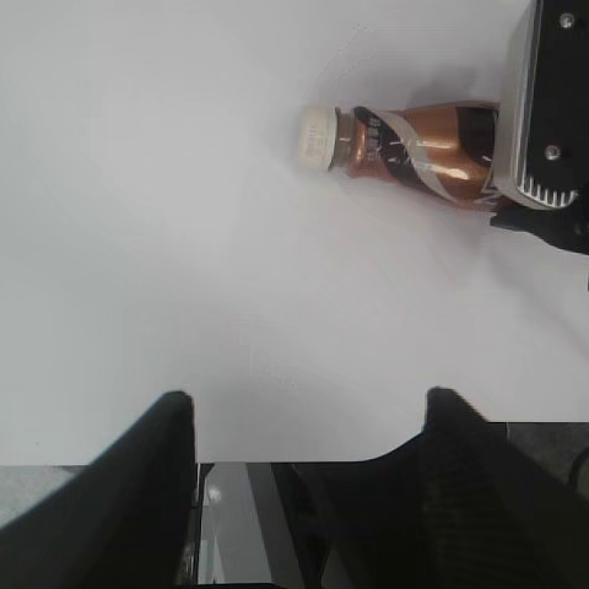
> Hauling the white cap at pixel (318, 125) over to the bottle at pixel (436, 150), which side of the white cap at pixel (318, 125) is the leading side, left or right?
right
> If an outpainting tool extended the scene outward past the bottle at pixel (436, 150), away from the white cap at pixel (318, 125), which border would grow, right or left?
right
